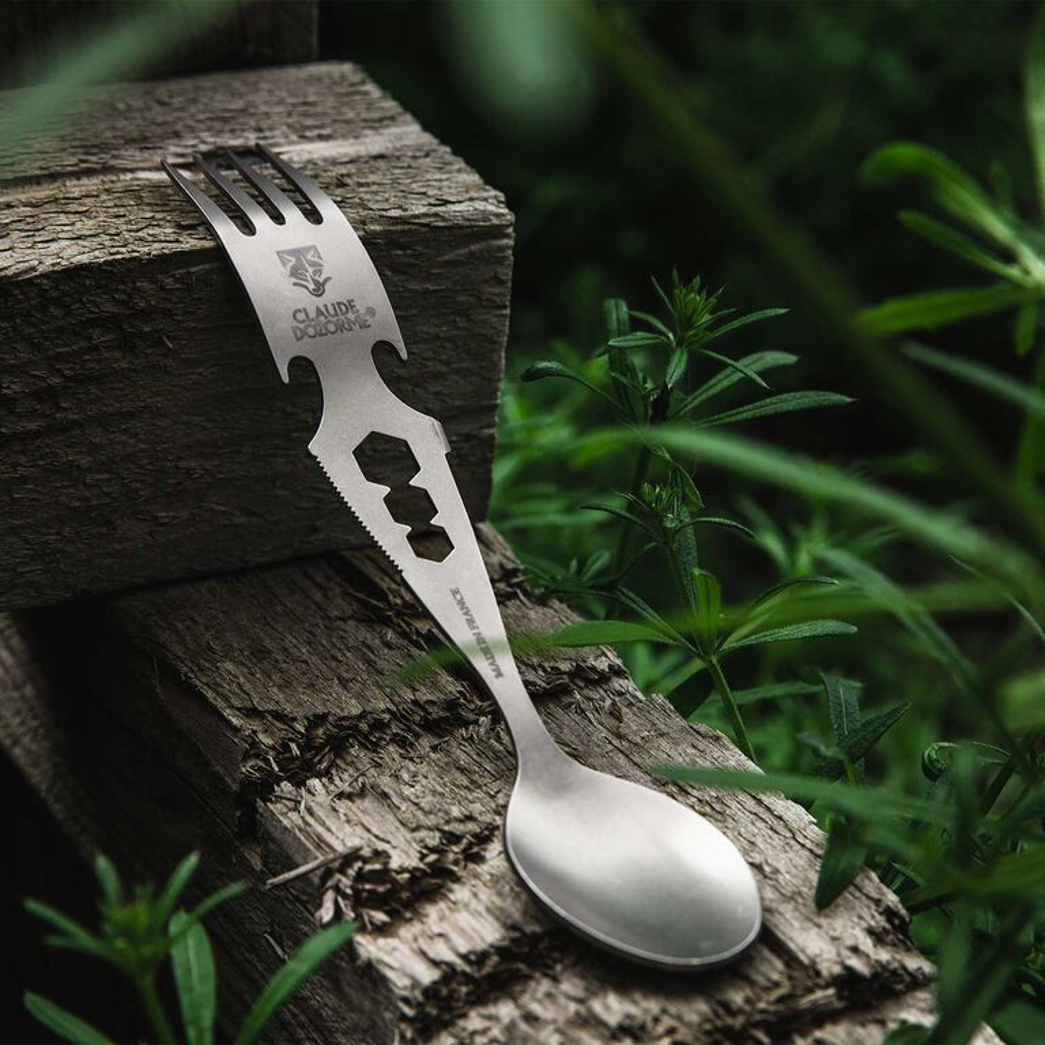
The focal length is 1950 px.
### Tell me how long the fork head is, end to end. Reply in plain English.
Best guess, 5.7 centimetres.

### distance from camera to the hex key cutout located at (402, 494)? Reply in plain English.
I'd say 42.4 centimetres.

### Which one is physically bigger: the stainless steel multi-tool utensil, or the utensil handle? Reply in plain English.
The stainless steel multi-tool utensil, at its longest.

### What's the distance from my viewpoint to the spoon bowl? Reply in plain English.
I'd estimate 33.4 centimetres.

